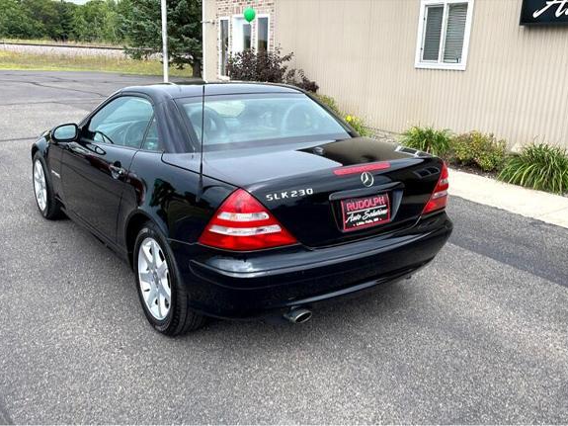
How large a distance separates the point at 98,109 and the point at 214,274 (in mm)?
2431

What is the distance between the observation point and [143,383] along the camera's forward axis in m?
2.90

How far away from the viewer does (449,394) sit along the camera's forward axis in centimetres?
284

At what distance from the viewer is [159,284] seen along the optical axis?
333 centimetres

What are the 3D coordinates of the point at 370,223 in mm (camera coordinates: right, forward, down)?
(505, 3138, 63)

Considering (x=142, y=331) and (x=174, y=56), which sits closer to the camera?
(x=142, y=331)

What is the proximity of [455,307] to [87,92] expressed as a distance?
18.0 m

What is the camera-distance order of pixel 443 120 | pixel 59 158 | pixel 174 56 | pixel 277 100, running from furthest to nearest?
pixel 174 56
pixel 443 120
pixel 59 158
pixel 277 100

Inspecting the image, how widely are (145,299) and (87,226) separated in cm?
126

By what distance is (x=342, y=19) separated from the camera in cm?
1219

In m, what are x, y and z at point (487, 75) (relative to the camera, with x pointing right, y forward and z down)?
(3.47, 9.23, -2.34)

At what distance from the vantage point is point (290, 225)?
2.87 metres

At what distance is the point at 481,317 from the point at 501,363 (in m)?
0.58

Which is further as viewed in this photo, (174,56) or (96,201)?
(174,56)

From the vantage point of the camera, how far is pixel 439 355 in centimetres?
321

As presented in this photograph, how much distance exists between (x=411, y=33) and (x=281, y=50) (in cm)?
496

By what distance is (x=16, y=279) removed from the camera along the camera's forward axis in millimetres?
4174

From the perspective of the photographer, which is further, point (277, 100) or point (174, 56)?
point (174, 56)

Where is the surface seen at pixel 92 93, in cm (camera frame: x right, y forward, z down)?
(-672, 1888, -419)

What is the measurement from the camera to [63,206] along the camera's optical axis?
5006 mm

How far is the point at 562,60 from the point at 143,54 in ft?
84.8

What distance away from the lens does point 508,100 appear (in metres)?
8.95

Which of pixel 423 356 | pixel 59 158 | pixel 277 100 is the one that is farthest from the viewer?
pixel 59 158
